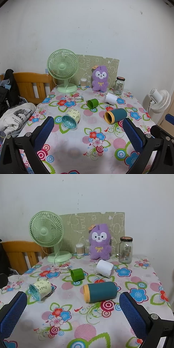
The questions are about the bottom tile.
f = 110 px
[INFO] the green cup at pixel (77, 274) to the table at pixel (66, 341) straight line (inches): 11.1
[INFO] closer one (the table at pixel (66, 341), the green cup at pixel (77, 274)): table
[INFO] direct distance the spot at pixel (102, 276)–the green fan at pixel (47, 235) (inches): 14.1
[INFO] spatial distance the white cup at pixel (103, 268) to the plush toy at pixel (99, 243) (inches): 8.3
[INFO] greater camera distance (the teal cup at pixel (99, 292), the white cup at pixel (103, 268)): white cup
